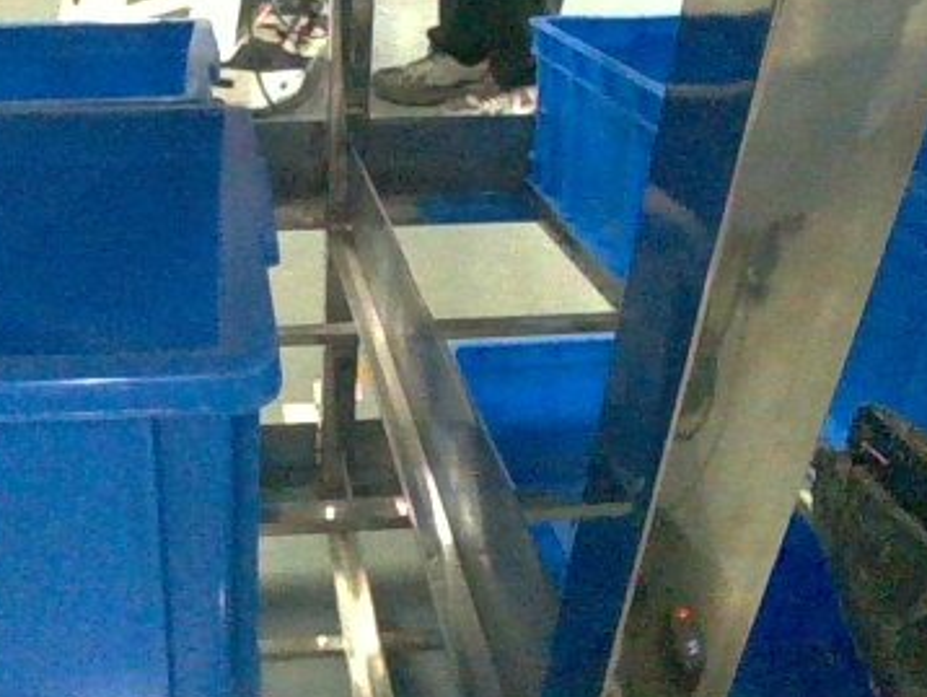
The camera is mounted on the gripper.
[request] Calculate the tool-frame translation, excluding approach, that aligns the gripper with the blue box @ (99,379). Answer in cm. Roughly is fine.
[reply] left: 7 centimeters, down: 14 centimeters
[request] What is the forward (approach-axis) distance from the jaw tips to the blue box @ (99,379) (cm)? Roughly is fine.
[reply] 17 centimeters
